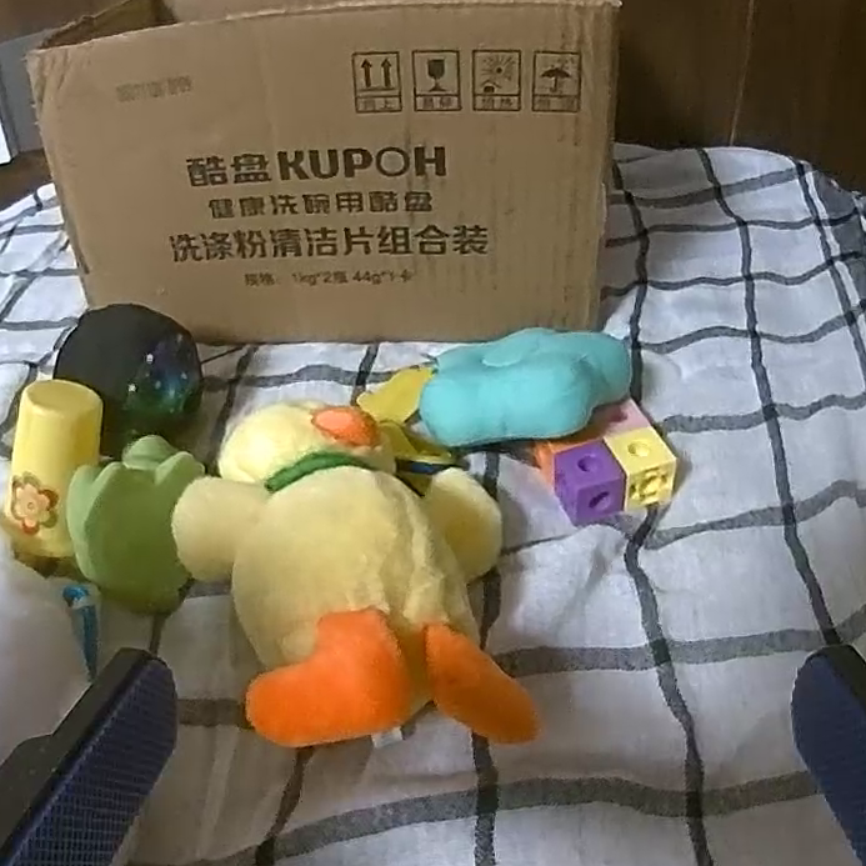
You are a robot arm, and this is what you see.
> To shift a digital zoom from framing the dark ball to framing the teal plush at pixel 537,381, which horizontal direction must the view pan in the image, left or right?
right
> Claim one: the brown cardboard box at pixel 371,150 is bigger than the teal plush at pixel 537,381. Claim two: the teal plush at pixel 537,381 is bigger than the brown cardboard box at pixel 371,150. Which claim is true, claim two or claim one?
claim one
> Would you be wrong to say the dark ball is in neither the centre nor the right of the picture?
no
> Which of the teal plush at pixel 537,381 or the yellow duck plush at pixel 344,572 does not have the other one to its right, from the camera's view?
the teal plush
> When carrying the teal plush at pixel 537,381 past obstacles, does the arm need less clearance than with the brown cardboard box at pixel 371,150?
yes
